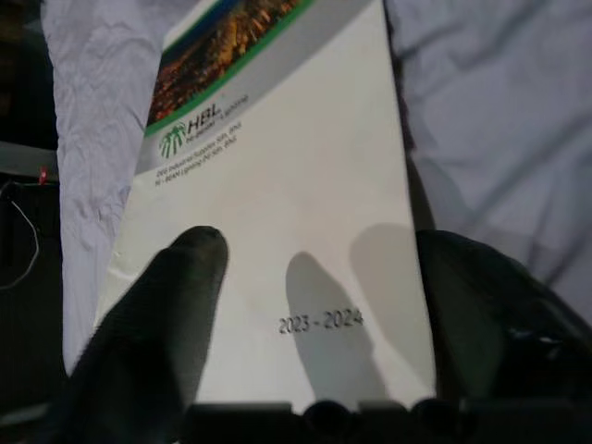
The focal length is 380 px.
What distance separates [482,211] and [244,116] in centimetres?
11.8

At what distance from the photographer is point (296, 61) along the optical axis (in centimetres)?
16.0

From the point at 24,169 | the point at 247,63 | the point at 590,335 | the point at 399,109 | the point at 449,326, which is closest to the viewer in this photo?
the point at 590,335

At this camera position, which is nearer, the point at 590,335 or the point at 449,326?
the point at 590,335

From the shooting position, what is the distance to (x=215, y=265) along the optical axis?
0.308ft

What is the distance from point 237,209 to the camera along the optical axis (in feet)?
0.527

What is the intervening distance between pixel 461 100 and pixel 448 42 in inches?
0.79

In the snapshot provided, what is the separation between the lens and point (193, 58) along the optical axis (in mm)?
242

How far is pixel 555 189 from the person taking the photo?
3.61 inches

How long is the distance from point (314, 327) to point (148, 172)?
15.8cm

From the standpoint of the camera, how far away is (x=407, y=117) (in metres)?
0.117

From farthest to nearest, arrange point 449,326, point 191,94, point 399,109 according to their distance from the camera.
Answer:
point 191,94 → point 399,109 → point 449,326

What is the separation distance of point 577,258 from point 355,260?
0.179ft

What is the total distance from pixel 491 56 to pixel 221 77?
0.143 metres

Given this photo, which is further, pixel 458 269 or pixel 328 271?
pixel 328 271

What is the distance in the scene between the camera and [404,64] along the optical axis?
0.126 m

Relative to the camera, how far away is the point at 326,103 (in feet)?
0.455

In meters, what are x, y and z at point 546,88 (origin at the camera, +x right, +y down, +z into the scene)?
(0.065, -0.034, 0.097)

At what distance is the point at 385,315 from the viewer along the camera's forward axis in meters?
0.101

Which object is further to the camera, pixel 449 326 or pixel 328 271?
pixel 328 271

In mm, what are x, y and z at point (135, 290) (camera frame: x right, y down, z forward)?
(-30, 14, 69)

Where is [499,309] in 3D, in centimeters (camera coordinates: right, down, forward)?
(3.6, 1.6, 6.7)

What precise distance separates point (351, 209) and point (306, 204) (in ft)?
0.066
